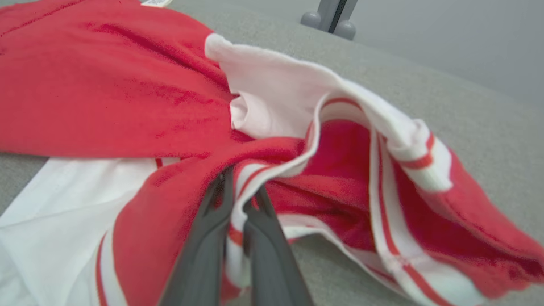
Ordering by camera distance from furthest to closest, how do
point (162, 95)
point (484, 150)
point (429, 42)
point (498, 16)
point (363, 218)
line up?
point (429, 42) → point (498, 16) → point (484, 150) → point (162, 95) → point (363, 218)

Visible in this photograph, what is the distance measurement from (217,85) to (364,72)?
0.154 meters

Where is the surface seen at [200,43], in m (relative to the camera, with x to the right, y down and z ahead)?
(-0.051, -0.078, 0.194)

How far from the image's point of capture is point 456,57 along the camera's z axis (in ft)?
1.774

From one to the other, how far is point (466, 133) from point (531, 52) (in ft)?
1.314

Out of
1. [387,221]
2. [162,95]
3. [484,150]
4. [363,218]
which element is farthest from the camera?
[484,150]

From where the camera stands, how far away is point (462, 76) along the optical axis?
1.842ft

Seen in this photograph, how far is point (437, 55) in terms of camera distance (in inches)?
21.61

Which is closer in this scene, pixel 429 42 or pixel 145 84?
pixel 145 84

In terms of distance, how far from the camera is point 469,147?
232 millimetres

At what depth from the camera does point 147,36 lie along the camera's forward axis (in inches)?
7.43

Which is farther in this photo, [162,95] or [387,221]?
[162,95]

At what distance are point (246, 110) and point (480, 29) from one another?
1.738 ft

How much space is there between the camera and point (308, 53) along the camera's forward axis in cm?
27.1

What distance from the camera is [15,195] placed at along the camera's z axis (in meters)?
0.137

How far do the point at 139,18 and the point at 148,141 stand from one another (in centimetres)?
12.0

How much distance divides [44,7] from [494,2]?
0.604 m

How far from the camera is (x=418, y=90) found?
269 mm

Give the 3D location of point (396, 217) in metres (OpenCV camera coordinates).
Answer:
(0.050, 0.026, 0.119)

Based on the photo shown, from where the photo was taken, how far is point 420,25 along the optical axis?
52.1 cm

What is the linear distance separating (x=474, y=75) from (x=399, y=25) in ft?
0.556

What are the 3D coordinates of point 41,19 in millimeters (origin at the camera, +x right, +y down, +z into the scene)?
(-183, -107, 198)
